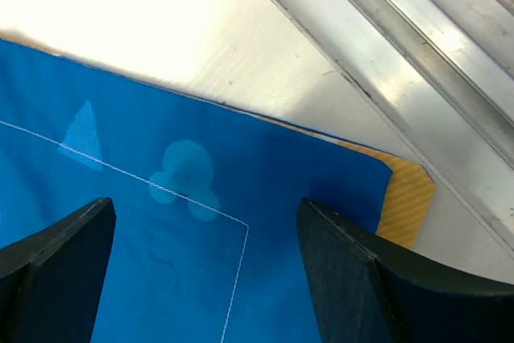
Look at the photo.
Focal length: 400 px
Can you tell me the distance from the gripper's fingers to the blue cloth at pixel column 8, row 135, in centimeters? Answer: 13.6 centimeters
